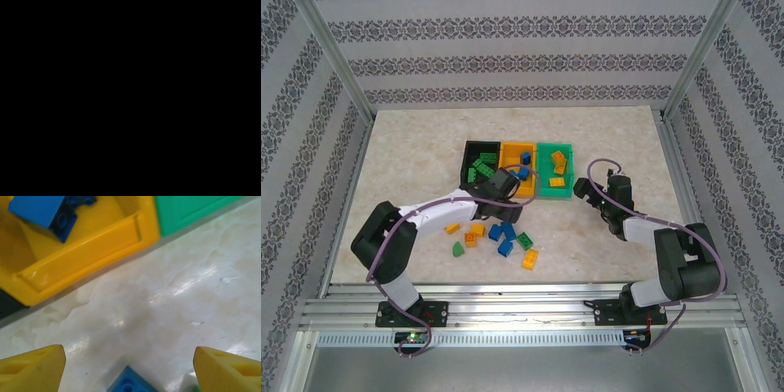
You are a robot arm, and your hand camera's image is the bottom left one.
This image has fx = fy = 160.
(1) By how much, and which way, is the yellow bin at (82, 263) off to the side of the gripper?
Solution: Maybe 3.6 cm left.
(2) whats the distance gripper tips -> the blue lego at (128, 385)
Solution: That's about 5.4 cm.
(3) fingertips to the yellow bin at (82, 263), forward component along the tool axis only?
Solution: Something like 5.0 cm.
